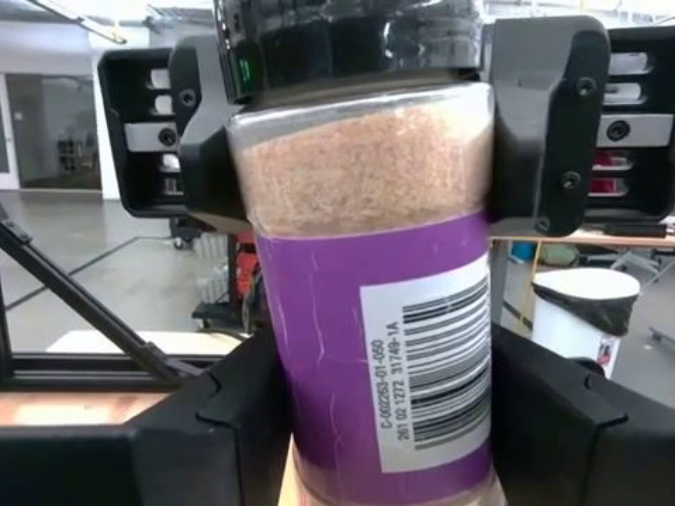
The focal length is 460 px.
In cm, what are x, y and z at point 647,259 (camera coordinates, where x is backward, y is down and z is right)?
(-394.0, 5.6, 271.2)

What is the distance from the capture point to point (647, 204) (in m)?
0.145

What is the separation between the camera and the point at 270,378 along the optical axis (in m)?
0.075

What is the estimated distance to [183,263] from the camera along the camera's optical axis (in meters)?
3.779

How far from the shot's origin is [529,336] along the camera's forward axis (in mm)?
2736

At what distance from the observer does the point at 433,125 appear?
6.6 centimetres

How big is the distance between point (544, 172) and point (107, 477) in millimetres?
128

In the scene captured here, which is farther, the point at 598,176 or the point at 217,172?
the point at 598,176

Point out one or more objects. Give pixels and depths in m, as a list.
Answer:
- jar [366, 267]: 0.069 m

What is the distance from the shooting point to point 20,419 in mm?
518

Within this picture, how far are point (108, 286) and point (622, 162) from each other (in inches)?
139.48

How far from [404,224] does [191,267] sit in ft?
12.554

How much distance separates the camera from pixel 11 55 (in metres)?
4.716

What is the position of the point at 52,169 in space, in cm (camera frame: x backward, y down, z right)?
(-520.1, -96.9, -330.1)

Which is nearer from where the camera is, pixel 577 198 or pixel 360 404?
pixel 360 404

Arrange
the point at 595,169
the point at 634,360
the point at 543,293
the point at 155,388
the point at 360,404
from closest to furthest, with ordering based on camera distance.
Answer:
the point at 360,404, the point at 595,169, the point at 155,388, the point at 543,293, the point at 634,360

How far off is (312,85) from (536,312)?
224.2 centimetres

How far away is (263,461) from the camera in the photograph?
0.073 metres
